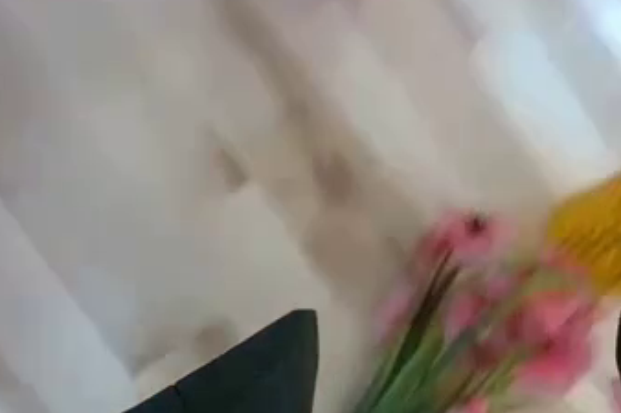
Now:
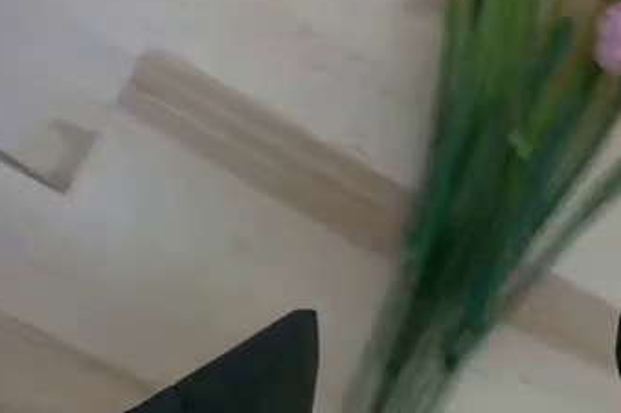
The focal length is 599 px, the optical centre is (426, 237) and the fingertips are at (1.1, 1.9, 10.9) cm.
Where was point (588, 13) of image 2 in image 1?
[441, 404]
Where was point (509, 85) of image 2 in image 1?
out of view
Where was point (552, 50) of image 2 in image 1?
[417, 412]
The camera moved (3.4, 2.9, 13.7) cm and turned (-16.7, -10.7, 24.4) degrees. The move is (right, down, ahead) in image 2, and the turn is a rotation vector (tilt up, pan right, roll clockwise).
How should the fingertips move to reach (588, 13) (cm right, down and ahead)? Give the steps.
In image 1: (441, 404)
Lens distortion: small
Without the rotation = (441, 404) rotated by (16.7, 10.7, -24.4) degrees = (581, 188)
Parallax in y = 188 - 13 = 175 px
Pixels from centre = 188 - 237 = -49 px
Depth = (focal length · move down - pixels from centre · move ahead) / parallax = (599 · 2.9 - (-49) · 13.7) / 175 = (1737.1 - (-671.3)) / 175 = 2408.4 / 175 = 13.8 cm
Right of the camera = (x - centre x) · depth / focal length = (588 - 426) · 13.8 / 599 = 3.7 cm
Down from the camera = (y - centre y) · depth / focal length = (13 - 237) · 13.8 / 599 = -5.2 cm
Offset = (right, down, depth) - fingertips = (3.7, -5.2, 13.8) - (1.1, 1.9, 10.9) = (2.6, -7.1, 2.9) cm
Between the fingers? no
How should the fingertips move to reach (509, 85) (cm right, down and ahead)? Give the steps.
In image 1: out of view, so can't triangulate
Depth by eye ≈ 14.2 cm
Right of the camera = (x - centre x) · depth / focal length = (509 - 426) · 14.2 / 599 = 2.0 cm
Down from the camera = (y - centre y) · depth / focal length = (85 - 237) · 14.2 / 599 = -3.6 cm
Offset = (right, down, depth) - fingertips = (2.0, -3.6, 14.2) - (1.1, 1.9, 10.9) = (0.9, -5.5, 3.3) cm
Between the fingers? no
